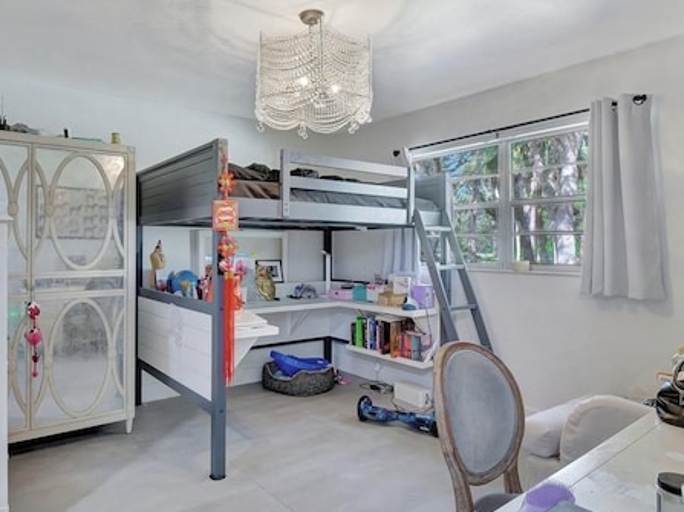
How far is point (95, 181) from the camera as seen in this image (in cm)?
293

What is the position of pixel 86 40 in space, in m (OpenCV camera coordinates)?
(-1.44, -1.22, 2.57)

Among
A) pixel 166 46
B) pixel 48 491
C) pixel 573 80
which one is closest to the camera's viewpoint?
pixel 48 491

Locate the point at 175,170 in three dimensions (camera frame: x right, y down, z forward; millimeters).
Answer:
(-1014, -517, 2812)

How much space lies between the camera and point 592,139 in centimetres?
314

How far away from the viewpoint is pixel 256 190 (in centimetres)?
268

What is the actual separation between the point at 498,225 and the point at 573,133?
2.56ft

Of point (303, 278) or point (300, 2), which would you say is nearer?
point (300, 2)

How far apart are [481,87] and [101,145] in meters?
2.70

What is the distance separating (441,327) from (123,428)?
233 cm

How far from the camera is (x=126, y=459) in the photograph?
266cm

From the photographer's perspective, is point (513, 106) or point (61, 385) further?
point (513, 106)

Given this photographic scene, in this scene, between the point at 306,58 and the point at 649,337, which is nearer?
the point at 306,58

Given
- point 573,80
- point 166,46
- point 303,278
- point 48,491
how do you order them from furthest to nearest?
point 303,278 → point 573,80 → point 166,46 → point 48,491

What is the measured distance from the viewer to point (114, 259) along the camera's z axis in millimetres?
3002

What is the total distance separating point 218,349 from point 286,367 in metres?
1.73

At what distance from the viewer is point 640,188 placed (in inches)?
117

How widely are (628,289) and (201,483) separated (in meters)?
2.64

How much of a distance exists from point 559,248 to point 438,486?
6.02ft

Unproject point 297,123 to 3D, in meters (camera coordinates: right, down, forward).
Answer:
(-0.26, -0.76, 2.74)

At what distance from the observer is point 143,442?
2.91 metres

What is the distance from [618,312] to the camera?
3136 mm

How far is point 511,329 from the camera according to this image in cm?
362
